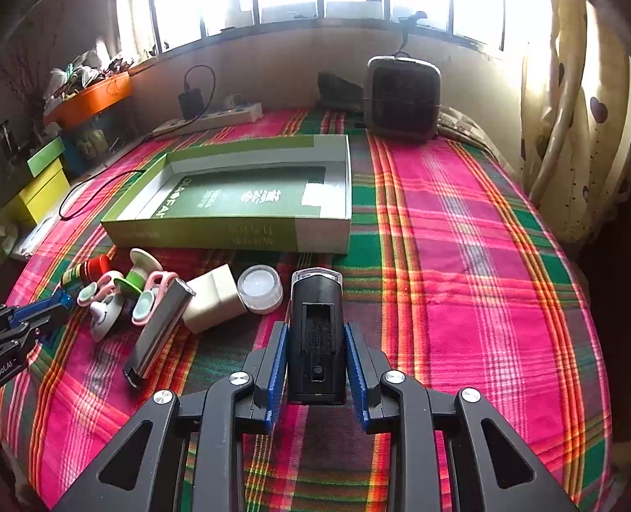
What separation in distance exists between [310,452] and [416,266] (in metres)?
0.14

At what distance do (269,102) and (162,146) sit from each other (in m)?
0.26

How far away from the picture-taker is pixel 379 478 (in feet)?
0.29

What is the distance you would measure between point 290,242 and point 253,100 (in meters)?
0.49

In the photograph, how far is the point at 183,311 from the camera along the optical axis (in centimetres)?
13.4

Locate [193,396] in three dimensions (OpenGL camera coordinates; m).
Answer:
(-0.040, -0.046, -0.067)

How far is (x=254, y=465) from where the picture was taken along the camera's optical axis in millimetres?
95

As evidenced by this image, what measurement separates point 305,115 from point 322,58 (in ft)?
0.49

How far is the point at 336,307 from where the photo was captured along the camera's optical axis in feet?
0.38

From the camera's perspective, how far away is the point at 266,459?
98 mm

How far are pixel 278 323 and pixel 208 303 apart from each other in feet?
0.19

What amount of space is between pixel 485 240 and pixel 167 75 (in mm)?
745

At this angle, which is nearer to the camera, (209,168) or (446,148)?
(209,168)

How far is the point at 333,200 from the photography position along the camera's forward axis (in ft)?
0.78

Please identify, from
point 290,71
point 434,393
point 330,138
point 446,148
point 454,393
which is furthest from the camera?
point 290,71

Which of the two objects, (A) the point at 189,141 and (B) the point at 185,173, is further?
(A) the point at 189,141

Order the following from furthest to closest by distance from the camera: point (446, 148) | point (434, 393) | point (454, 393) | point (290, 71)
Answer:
point (290, 71) > point (446, 148) > point (454, 393) > point (434, 393)

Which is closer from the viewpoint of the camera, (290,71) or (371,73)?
(371,73)

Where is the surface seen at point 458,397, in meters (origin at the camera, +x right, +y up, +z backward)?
(0.045, -0.044, -0.061)

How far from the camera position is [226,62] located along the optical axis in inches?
17.22

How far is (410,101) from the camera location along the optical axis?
1.002ft

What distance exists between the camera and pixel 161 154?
388 millimetres

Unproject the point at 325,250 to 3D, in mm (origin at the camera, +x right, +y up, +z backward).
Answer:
(7, 4, -189)
